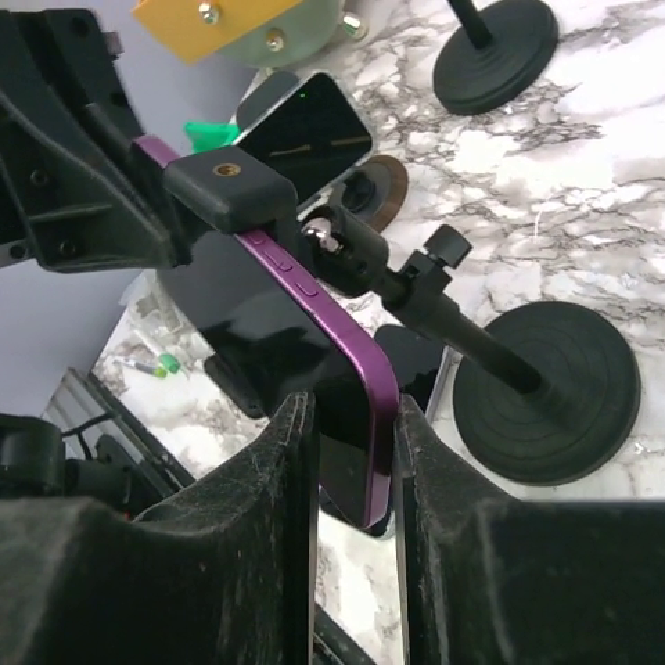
**Question:** A robot computes the horizontal offset from the purple-cased phone located at (363, 352) to the purple phone located at (258, 308) in image pixels, with x increasing rightward. Is that offset negative or positive?
**Answer:** negative

**Question:** If the purple phone located at (258, 308) were turned to face the purple-cased phone located at (363, 352), would it be facing to the right or left in the photo?
**Answer:** right

**Question:** If this photo were printed and then turned round through a half circle, which side would the phone stand located at (504, 42) be on, right or left?
**Answer:** left

